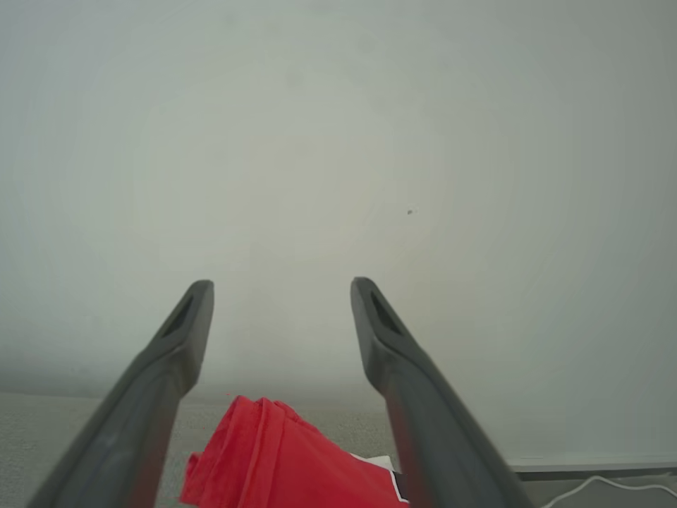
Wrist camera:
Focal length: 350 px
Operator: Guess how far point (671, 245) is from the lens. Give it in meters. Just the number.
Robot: 0.521
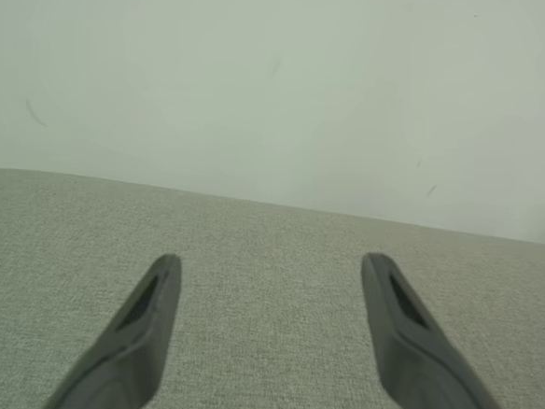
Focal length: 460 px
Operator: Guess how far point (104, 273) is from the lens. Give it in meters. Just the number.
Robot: 0.306
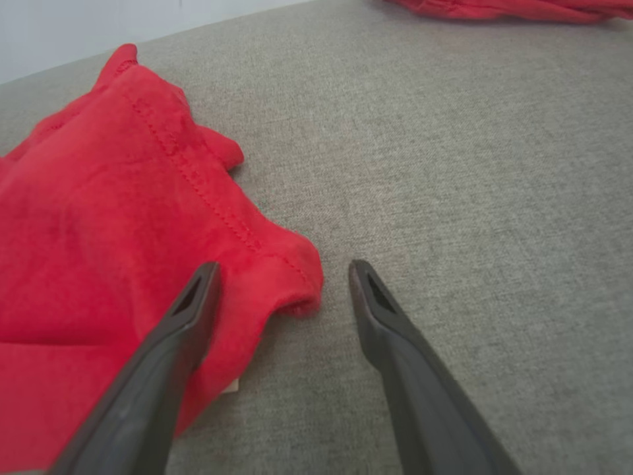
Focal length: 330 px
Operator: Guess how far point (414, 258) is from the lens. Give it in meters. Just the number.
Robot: 0.114
